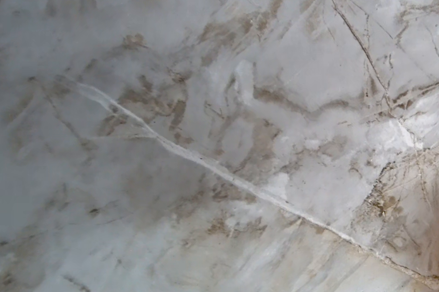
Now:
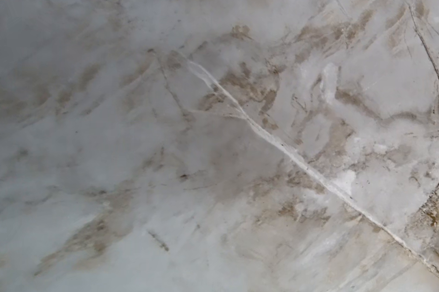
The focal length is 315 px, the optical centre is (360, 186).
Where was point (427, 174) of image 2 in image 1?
[368, 163]
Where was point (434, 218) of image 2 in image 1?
[382, 207]
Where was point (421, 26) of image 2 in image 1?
[341, 3]
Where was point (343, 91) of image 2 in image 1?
[262, 89]
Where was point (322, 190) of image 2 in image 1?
[253, 199]
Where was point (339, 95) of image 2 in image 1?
[258, 93]
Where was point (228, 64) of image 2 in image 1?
[125, 79]
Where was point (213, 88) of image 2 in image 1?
[112, 109]
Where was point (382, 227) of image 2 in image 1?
[326, 227]
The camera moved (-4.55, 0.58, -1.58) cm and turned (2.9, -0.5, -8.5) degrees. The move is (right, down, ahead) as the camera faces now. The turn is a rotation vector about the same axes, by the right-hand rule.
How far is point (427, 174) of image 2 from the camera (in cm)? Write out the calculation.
Same point in image 1: (368, 163)
Lens distortion: small
Corrected for the turn = (368, 163) rotated by (-2.9, 0.5, 8.5) degrees = (373, 181)
Disparity in x = 373 - 427 = -54 px
Pixels from centre = 373 - 360 = 13 px
Depth = (focal length * move right - pixels from centre * move ahead) / disparity = (315 * (-4.55) - 13 * (-1.58)) / (-54) = (-1433.25 - (-20.54)) / (-54) = -1412.71 / (-54) = 26.2 cm
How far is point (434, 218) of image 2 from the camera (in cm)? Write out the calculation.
Same point in image 1: (382, 207)
Lens distortion: small
Corrected for the turn = (382, 207) rotated by (-2.9, 0.5, 8.5) degrees = (380, 226)
Disparity in x = 380 - 434 = -54 px
Pixels from centre = 380 - 360 = 20 px
Depth = (focal length * move right - pixels from centre * move ahead) / disparity = (315 * (-4.55) - 20 * (-1.58)) / (-54) = (-1433.25 - (-31.6)) / (-54) = -1401.65 / (-54) = 26.0 cm
